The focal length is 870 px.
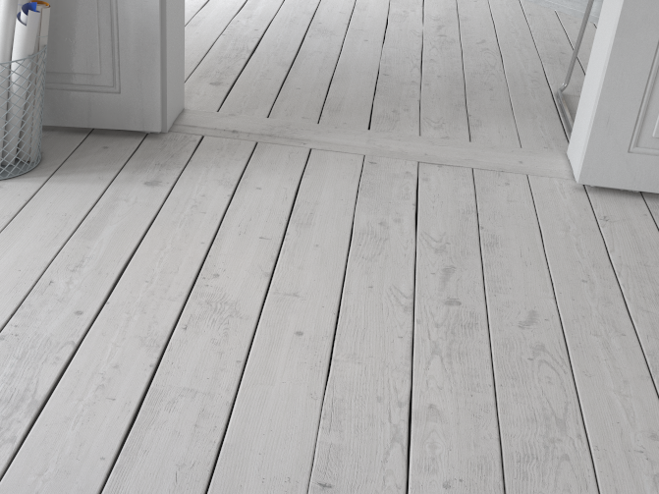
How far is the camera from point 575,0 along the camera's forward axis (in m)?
4.81

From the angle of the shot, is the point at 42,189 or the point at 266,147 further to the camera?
the point at 266,147

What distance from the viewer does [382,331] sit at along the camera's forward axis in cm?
196

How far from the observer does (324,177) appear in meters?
2.62

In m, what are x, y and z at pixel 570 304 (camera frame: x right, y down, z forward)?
(0.58, 0.14, 2.12)

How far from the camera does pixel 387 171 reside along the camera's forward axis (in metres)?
2.69

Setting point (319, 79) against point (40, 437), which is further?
point (319, 79)

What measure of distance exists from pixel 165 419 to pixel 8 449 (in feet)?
0.93

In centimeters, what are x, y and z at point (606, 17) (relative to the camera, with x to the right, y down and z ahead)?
(83, -69, 260)

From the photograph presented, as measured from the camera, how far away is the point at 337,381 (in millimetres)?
1791

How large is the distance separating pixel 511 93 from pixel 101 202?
1752 mm

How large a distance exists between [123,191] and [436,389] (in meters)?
1.11

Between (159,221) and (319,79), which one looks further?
(319,79)

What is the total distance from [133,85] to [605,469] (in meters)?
1.76

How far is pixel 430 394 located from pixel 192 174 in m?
1.11

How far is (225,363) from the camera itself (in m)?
1.82

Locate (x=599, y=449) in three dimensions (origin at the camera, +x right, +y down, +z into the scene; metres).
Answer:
(0.52, 0.39, 1.69)

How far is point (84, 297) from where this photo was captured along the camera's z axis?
77.7 inches

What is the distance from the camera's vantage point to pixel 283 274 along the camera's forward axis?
2.13m

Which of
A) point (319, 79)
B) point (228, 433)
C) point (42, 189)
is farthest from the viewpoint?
point (319, 79)

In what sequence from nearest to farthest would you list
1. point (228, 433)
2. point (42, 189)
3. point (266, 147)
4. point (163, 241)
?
point (228, 433) < point (163, 241) < point (42, 189) < point (266, 147)

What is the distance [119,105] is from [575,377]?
5.25 feet

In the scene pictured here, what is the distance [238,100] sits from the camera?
10.1ft
